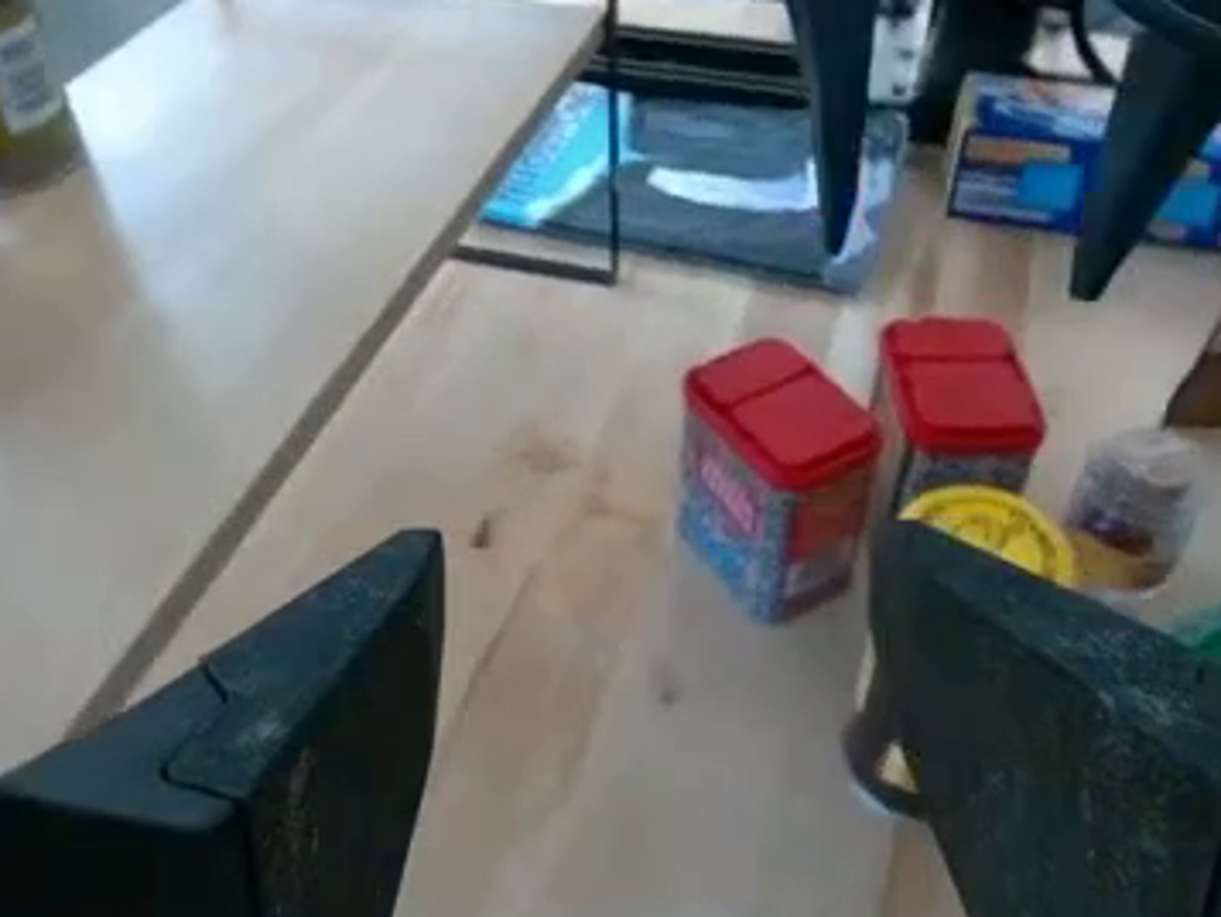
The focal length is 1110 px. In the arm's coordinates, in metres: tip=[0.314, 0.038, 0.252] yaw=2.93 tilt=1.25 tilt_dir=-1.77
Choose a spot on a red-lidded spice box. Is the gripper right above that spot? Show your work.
Red-lidded spice box: at (778, 436)
Spot straight below the gripper: below the picture
Offset right in the picture ≈ 0.059 m
Offset up in the picture ≈ 0.205 m
Picture right, in the arm's axes = (cos(yaw), sin(yaw)) = (cos(2.93), sin(2.93)) = (-0.978, 0.210)
Picture up, in the arm's axes = (-sin(yaw), cos(yaw)) = (-0.210, -0.978)
Move = offset right × picture right + offset up × picture up = 0.059 × (-0.978, 0.210) + 0.205 × (-0.210, -0.978) = (-0.101, -0.188) m
Target = tip + move = (0.314, 0.038) + (-0.101, -0.188) = (0.213, -0.150) m
Length of the move = √((-0.101)² + (-0.188)²) = 0.213 m
Lined up (within 0.02 m)? 0.213 ≥ 0.02, so no
